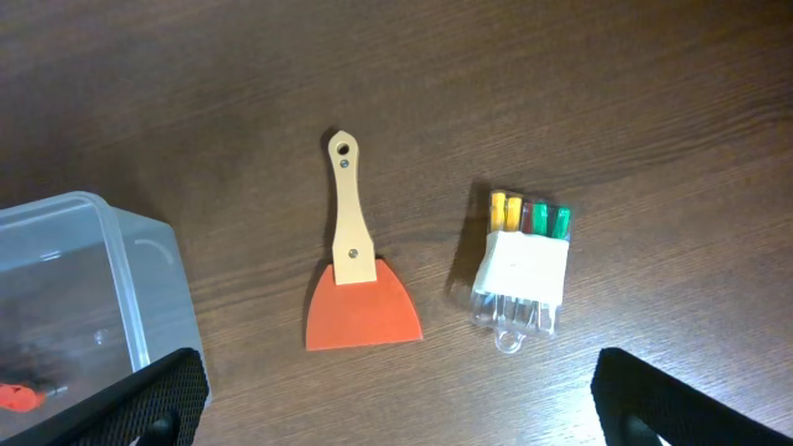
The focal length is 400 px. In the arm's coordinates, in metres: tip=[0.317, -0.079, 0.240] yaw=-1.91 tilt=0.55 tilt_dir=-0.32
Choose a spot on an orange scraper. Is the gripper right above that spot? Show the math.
Orange scraper: pixel (362, 311)
Spot straight below the gripper: (398, 298)
Error right in the image ≈ -0.030 m
Error up in the image ≈ -0.012 m
Image right, in the arm's axes = (cos(yaw), sin(yaw)) = (cos(-1.91), sin(-1.91)) = (-0.333, -0.943)
Image up, in the arm's axes = (-sin(yaw), cos(yaw)) = (0.943, -0.333)
Move = error right × image right + error up × image up = -0.030 × (-0.333, -0.943) + (-0.012) × (0.943, -0.333) = (-0.001, 0.032) m
Goal = tip + move = (0.317, -0.079) + (-0.001, 0.032) = (0.316, -0.047) m
Length of the move = √((-0.001)² + 0.032²) = 0.032 m
Lined up (within 0.02 m)? 0.032 ≥ 0.02, so no
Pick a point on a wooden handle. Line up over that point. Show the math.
Wooden handle: pixel (353, 247)
Spot straight below the gripper: (398, 298)
Error right in the image ≈ -0.037 m
Error up in the image ≈ 0.042 m
Image right, in the arm's axes = (cos(yaw), sin(yaw)) = (cos(-1.91), sin(-1.91)) = (-0.333, -0.943)
Image up, in the arm's axes = (-sin(yaw), cos(yaw)) = (0.943, -0.333)
Move = error right × image right + error up × image up = -0.037 × (-0.333, -0.943) + 0.042 × (0.943, -0.333) = (0.052, 0.021) m
Goal = tip + move = (0.317, -0.079) + (0.052, 0.021) = (0.369, -0.058) m
Length of the move = √(0.052² + 0.021²) = 0.056 m
Lined up before moving (within 0.02 m)? 0.056 ≥ 0.02, so no
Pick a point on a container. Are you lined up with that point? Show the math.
Container: pixel (97, 315)
Spot straight below the gripper: (398, 298)
Error right in the image ≈ -0.265 m
Error up in the image ≈ -0.018 m
Image right, in the arm's axes = (cos(yaw), sin(yaw)) = (cos(-1.91), sin(-1.91)) = (-0.333, -0.943)
Image up, in the arm's axes = (-sin(yaw), cos(yaw)) = (0.943, -0.333)
Move = error right × image right + error up × image up = -0.265 × (-0.333, -0.943) + (-0.018) × (0.943, -0.333) = (0.071, 0.256) m
Goal = tip + move = (0.317, -0.079) + (0.071, 0.256) = (0.388, 0.177) m
Length of the move = √(0.071² + 0.256²) = 0.266 m
Lined up (within 0.02 m)? 0.266 ≥ 0.02, so no
